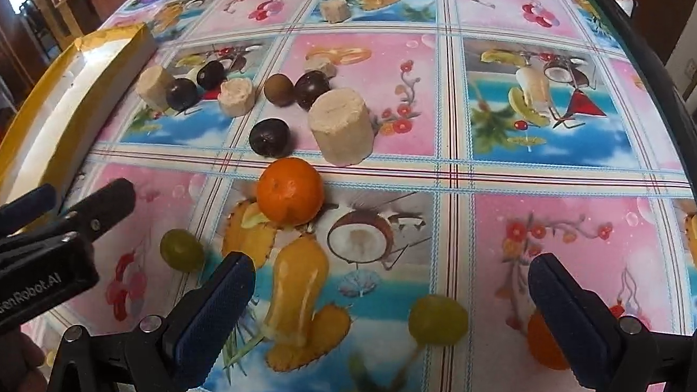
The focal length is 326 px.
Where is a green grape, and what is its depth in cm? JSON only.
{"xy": [181, 250], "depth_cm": 14.0}
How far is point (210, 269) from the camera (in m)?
0.15
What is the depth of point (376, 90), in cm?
22.3
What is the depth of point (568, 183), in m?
0.17
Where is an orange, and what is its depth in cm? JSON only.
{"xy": [288, 192], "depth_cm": 14.9}
